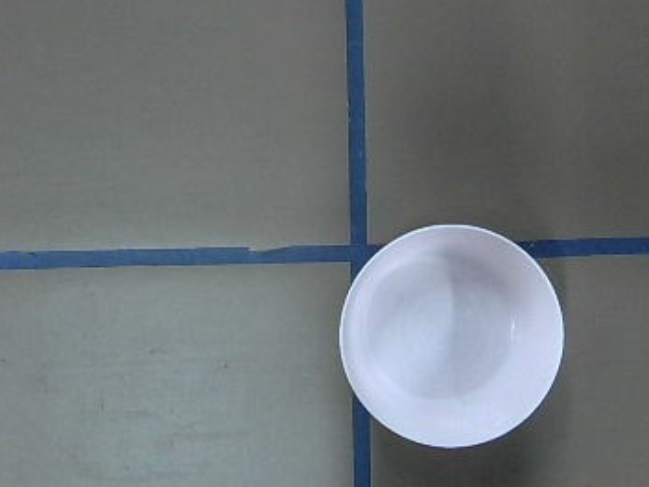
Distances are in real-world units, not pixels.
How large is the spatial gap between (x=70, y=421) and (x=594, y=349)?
12.17 inches

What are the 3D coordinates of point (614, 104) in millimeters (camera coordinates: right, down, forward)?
(169, -81, 498)

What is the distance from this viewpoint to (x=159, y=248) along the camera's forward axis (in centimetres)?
49.8

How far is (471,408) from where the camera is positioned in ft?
1.595

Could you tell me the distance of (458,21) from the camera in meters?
0.496

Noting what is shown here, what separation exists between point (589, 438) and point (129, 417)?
0.883 ft

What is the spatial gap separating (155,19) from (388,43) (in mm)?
135

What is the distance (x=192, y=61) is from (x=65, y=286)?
0.150m

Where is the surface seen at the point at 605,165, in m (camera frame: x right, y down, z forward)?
(0.164, -0.046, 0.499)

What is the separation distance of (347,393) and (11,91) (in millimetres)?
263

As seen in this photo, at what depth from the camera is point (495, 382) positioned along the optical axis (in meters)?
0.490

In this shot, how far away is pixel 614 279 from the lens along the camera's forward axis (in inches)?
19.72

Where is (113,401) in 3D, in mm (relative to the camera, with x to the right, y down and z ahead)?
(-123, 92, 499)

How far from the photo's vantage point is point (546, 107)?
498 millimetres

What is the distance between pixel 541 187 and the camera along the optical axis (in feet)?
1.637

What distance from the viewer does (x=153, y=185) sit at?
1.630 ft

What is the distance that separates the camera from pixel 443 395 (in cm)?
49.8

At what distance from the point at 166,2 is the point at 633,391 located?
0.354m
